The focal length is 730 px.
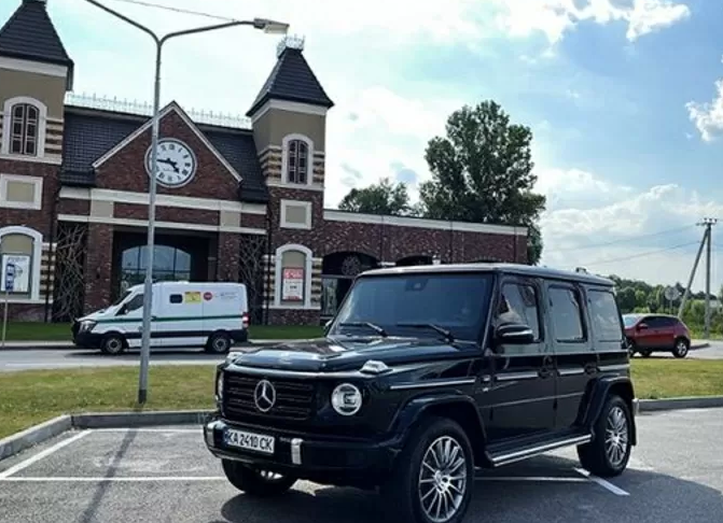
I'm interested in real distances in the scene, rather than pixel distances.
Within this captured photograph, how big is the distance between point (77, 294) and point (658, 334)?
2435cm

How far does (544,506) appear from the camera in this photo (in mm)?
6028

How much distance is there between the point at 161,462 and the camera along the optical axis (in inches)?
296

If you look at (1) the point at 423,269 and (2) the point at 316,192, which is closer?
(1) the point at 423,269

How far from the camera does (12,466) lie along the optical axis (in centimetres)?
719

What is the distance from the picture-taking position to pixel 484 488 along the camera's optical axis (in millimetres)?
6647

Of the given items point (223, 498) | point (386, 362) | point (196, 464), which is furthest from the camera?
point (196, 464)

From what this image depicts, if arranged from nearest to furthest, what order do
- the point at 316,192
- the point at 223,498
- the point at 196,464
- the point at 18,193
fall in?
the point at 223,498, the point at 196,464, the point at 18,193, the point at 316,192

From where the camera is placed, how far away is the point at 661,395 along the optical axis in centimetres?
1325

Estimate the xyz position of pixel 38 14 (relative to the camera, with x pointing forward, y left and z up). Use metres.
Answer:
(34.08, 14.81, 11.33)

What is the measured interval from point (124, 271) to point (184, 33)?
27715 mm

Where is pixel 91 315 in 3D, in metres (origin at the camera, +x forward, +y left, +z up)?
(22.01, 8.10, -1.64)

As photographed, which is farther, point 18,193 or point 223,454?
point 18,193

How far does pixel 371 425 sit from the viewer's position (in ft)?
16.0

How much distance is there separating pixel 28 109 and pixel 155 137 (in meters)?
24.4

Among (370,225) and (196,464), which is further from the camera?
(370,225)

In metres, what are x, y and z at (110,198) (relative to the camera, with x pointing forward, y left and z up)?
(33.08, 11.26, 2.82)

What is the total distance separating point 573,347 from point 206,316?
57.6 ft

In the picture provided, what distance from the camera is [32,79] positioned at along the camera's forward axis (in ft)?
109

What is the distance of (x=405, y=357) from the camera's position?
5.20 metres

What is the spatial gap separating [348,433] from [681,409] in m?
9.85

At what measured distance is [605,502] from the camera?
622cm

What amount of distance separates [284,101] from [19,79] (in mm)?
12262
